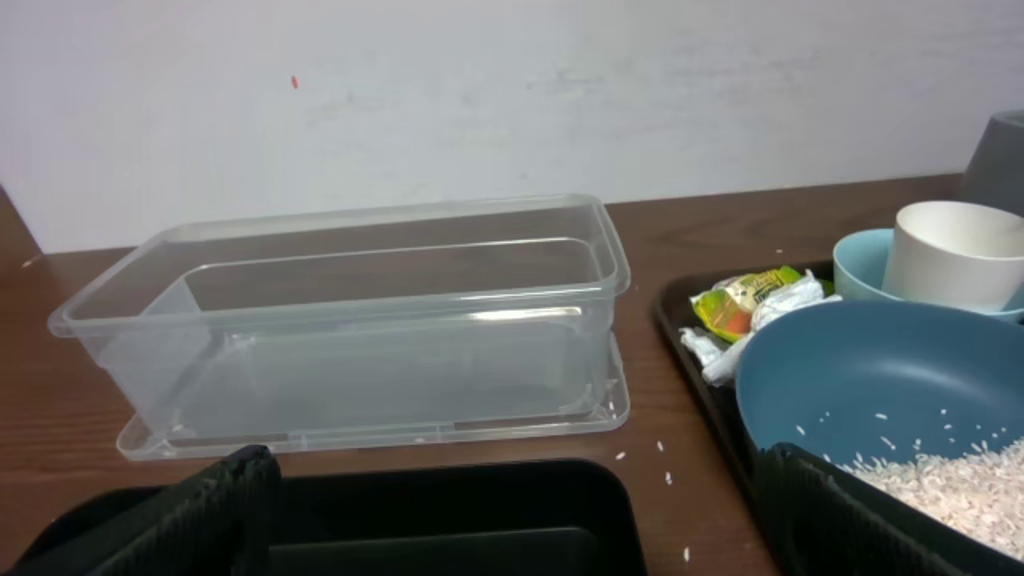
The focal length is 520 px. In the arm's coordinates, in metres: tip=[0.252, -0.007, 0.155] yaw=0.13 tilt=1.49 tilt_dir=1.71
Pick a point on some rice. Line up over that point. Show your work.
Rice: at (965, 490)
Where the gripper would land: below the image
Gap right in the image ≈ 0.214 m
Gap up in the image ≈ 0.105 m
Image right, in the arm's axes = (cos(yaw), sin(yaw)) = (cos(0.13), sin(0.13)) = (0.992, 0.130)
Image up, in the arm's axes = (-sin(yaw), cos(yaw)) = (-0.130, 0.992)
Move = gap right × image right + gap up × image up = 0.214 × (0.992, 0.130) + 0.105 × (-0.130, 0.992) = (0.199, 0.132) m
Goal = tip + move = (0.252, -0.007) + (0.199, 0.132) = (0.451, 0.125) m
Distance to move = √(0.199² + 0.132²) = 0.239 m
Lined up to begin with (within 0.02 m)? 0.239 ≥ 0.02, so no
